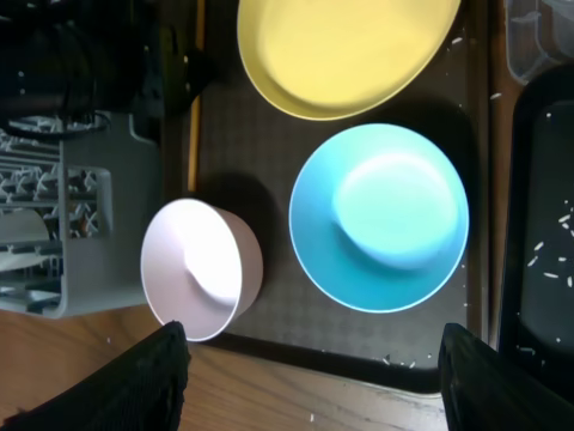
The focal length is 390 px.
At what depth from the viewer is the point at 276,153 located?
0.34 meters

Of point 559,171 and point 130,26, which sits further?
point 130,26

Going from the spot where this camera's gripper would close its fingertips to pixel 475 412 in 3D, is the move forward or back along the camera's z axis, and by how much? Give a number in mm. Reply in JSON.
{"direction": "back", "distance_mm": 19}

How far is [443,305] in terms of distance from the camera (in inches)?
10.39

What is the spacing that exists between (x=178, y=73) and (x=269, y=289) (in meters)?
0.19

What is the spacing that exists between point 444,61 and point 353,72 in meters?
0.07

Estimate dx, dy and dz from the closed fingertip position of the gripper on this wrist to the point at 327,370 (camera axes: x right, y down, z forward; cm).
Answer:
(2.7, 9.0, 21.5)

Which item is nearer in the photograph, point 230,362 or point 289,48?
point 289,48

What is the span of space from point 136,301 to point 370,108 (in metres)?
0.30

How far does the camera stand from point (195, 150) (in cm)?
38.7

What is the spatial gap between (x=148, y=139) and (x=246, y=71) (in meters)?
0.14

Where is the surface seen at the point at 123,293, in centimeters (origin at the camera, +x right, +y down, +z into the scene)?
(-15.7, 7.6, 38.4)

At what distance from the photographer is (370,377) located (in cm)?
29.1

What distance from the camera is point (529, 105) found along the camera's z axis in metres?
0.22

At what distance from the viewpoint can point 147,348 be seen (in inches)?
3.10

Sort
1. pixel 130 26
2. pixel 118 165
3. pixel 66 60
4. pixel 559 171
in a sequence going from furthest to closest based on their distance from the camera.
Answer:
1. pixel 118 165
2. pixel 130 26
3. pixel 66 60
4. pixel 559 171

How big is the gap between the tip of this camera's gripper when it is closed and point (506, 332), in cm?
20.3

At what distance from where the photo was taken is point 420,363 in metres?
0.27

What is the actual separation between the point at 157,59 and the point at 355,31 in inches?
5.86

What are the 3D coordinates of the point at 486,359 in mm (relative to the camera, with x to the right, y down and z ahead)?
(38, 27, 72)

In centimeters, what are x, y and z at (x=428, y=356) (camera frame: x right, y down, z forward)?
(10.1, 10.0, 27.0)

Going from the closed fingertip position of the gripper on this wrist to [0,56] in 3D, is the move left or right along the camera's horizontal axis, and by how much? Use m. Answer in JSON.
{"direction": "left", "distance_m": 0.166}

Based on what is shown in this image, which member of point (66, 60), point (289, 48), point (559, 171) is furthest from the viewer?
point (289, 48)

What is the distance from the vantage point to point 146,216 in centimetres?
40.3

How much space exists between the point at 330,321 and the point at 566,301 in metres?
0.16

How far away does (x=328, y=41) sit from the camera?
1.006ft

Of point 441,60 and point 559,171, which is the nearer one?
point 559,171
